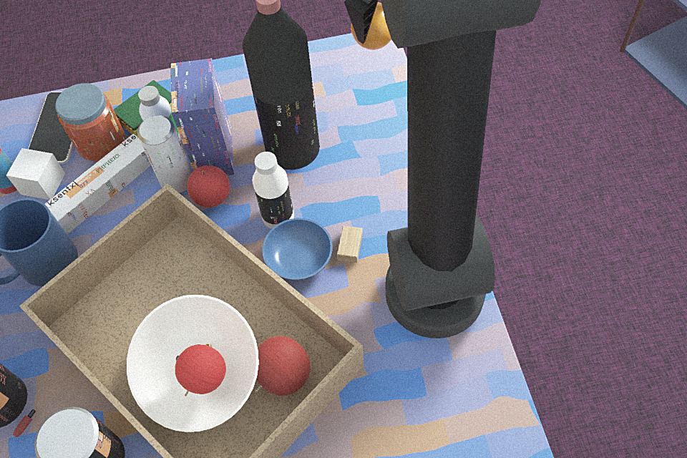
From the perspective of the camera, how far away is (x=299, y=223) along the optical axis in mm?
1073

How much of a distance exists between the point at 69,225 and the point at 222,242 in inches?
9.98

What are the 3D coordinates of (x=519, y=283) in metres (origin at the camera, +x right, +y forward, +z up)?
(0.449, 1.838, -0.138)

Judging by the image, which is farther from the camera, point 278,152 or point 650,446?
point 650,446

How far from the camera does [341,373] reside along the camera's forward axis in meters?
0.914

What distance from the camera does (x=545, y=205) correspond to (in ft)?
6.412

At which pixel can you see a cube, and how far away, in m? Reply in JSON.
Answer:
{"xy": [36, 174], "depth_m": 1.099}

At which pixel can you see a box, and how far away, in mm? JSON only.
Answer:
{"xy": [99, 184], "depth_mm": 1101}

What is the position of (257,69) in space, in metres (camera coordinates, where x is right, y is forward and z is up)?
(-0.114, 0.963, 0.212)

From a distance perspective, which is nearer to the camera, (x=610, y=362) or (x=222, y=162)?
(x=222, y=162)

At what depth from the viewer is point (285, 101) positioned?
3.315 ft

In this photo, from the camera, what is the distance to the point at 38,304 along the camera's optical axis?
977 mm

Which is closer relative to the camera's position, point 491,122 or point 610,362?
point 610,362

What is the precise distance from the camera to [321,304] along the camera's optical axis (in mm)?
1026

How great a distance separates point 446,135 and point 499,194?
1.307 m

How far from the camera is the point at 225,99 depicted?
4.037 ft

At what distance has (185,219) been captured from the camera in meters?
1.093

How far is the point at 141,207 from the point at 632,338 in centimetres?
125.7

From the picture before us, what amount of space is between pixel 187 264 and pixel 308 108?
290 millimetres
